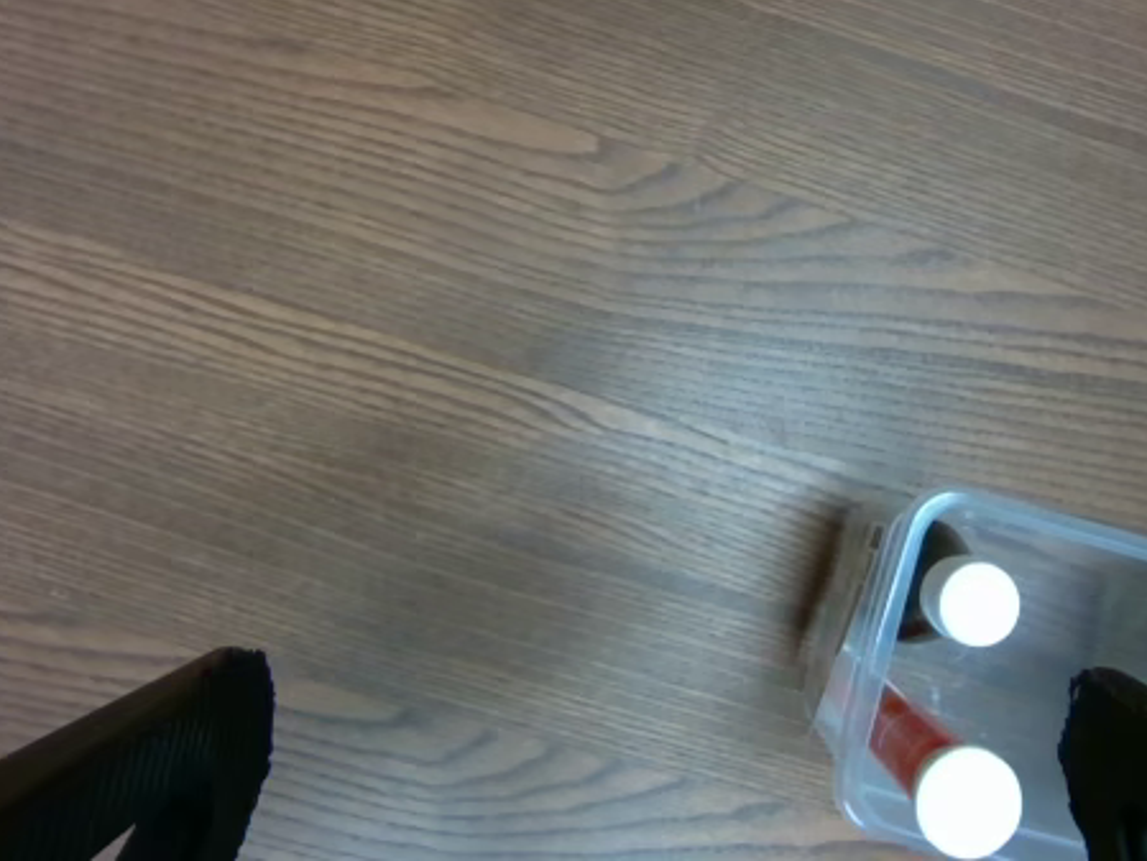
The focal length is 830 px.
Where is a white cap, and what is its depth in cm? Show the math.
Location: (972, 798)
Edge pixels: (915, 802), (1020, 802)
Apparent span = 1020 − 915 = 105 px
Actual span ≈ 3.4 cm
Depth = focal length × actual span ÷ apparent span = 830 × 3.4 ÷ 105 = 26.9 cm
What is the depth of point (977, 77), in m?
0.428
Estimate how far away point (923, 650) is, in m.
0.408
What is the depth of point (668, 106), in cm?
41.0
